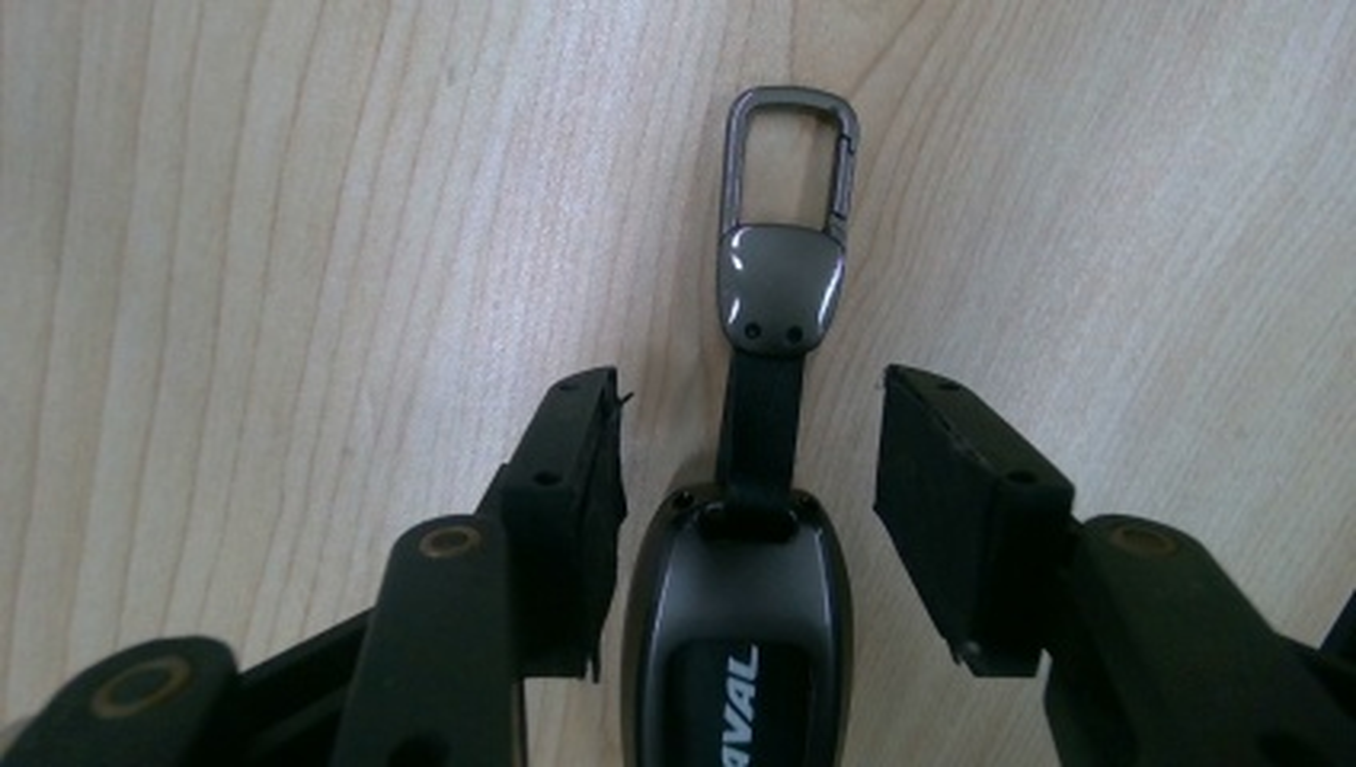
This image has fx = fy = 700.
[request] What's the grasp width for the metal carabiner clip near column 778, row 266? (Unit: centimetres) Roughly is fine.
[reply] I'd say 2 centimetres.
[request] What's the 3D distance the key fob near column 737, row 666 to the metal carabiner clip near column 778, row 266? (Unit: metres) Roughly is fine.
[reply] 0.07 metres or so.
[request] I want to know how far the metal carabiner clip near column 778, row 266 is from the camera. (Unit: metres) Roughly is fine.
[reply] Depth: 0.11 metres.
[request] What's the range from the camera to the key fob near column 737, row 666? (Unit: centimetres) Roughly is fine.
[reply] It's about 12 centimetres away.
